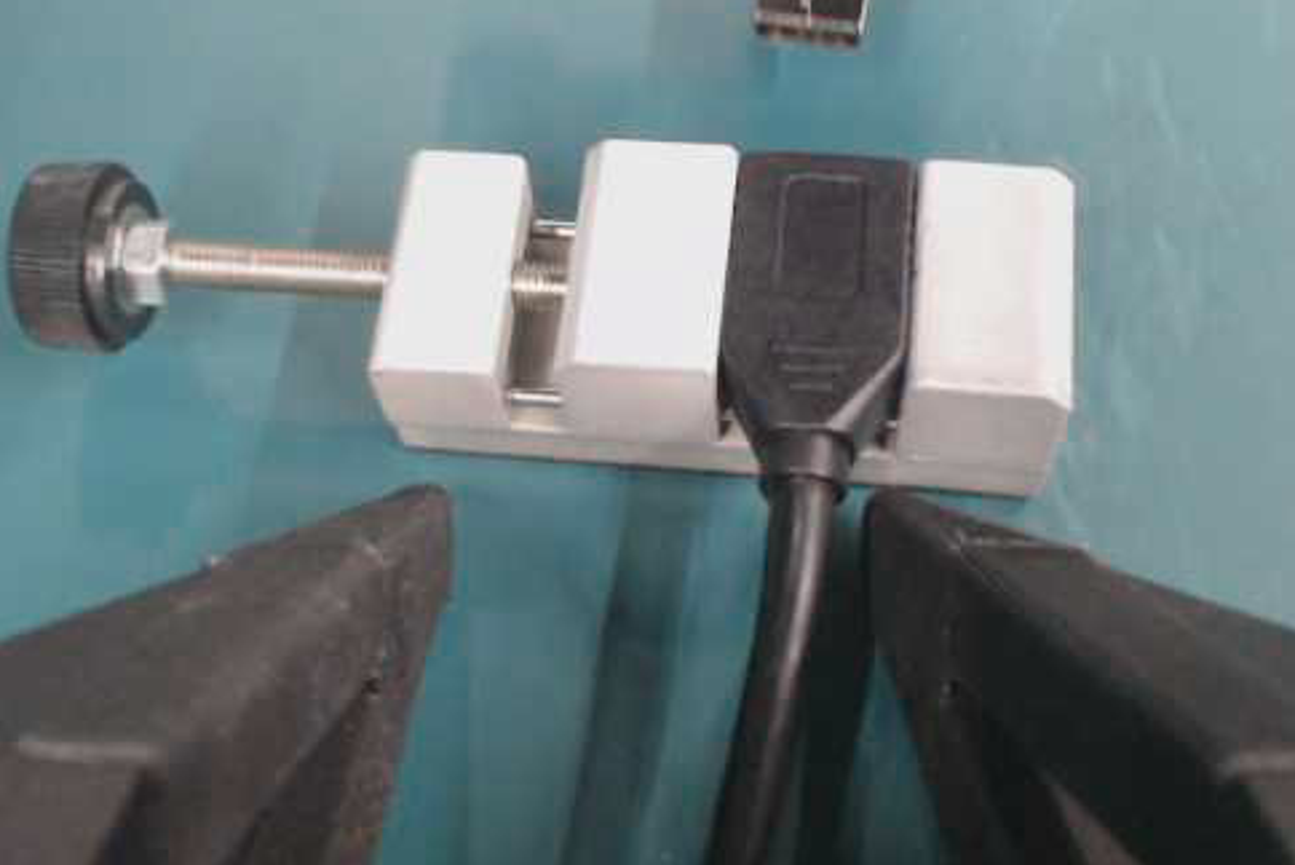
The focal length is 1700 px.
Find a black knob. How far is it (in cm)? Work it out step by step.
Location: (70, 215)
Endpoints: (75, 346), (89, 165)
Size in pixels = √((89 − 75)² + (346 − 165)²) = 182 px
Real size ≈ 1.8 cm
Depth = focal length × real size / size in pixels = 1700 × 1.8 / 182 = 16.8 cm
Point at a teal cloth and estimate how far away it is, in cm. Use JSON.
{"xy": [1218, 12], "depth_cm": 20.3}
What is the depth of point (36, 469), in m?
0.18
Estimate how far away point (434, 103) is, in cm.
20.4
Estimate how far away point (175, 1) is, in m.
0.21
